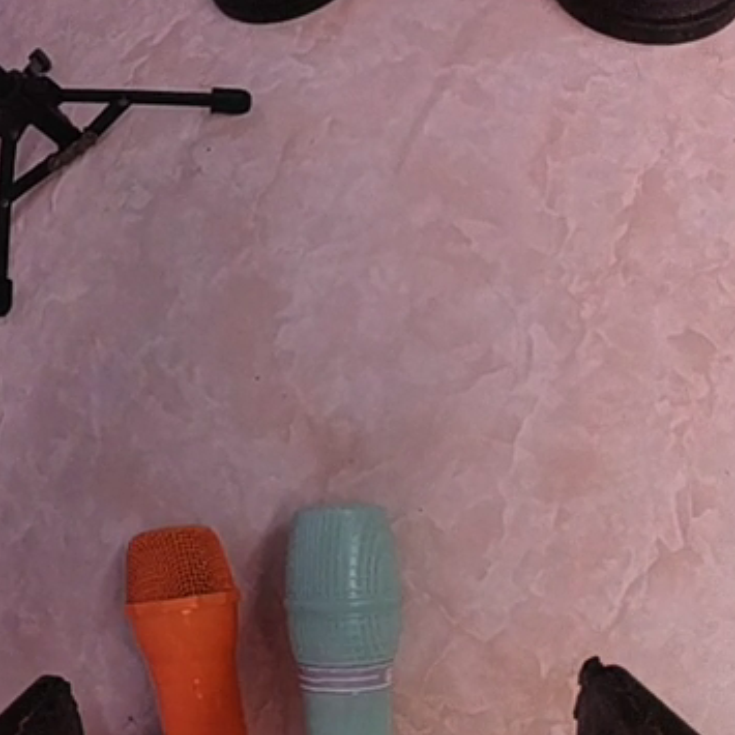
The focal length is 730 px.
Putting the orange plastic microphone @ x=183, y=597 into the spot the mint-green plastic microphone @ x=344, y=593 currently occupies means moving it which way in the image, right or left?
right
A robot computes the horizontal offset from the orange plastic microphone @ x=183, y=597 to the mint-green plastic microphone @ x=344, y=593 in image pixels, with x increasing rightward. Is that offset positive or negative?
positive
